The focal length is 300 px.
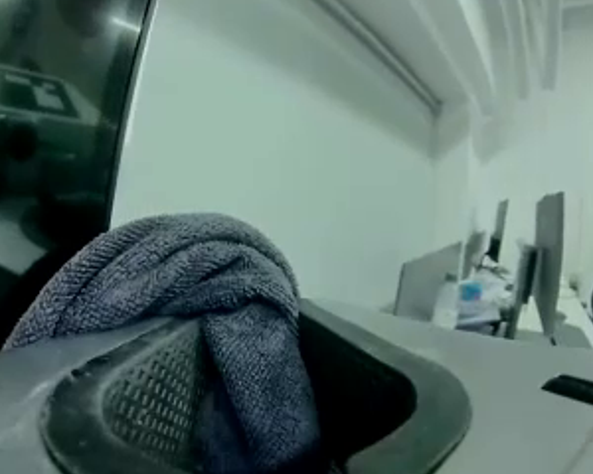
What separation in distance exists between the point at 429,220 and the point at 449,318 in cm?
110.4

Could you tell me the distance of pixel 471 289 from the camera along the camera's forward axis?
125.8cm

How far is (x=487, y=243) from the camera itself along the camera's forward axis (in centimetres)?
208.0

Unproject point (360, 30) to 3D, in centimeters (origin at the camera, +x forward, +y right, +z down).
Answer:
(90.4, 25.8, -71.8)

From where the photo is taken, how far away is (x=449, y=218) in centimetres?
176.0

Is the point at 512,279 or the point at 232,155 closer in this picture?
the point at 232,155

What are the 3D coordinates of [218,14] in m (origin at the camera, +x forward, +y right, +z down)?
(0.501, -0.156, -0.467)

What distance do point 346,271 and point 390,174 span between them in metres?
0.468

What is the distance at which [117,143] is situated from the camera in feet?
1.370

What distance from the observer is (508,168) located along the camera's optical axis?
230.4cm

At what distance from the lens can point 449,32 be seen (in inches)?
47.38

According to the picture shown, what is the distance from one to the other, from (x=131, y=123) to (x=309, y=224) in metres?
0.547

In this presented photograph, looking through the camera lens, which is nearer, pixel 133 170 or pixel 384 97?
pixel 133 170

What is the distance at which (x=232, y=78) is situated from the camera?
56.5cm

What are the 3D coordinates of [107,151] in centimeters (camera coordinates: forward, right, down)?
(41.0, -30.6, -12.8)

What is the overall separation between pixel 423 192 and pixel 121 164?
154.6 centimetres

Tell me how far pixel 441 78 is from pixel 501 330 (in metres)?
1.182

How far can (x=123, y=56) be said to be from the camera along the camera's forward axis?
383 mm

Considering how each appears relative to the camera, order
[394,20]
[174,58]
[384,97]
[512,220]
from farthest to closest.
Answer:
1. [512,220]
2. [384,97]
3. [394,20]
4. [174,58]

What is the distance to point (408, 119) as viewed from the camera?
136.4cm

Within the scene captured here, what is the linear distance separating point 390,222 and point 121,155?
43.56 inches

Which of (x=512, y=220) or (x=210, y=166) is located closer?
(x=210, y=166)

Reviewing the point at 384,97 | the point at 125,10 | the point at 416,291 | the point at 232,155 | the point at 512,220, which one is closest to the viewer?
the point at 125,10
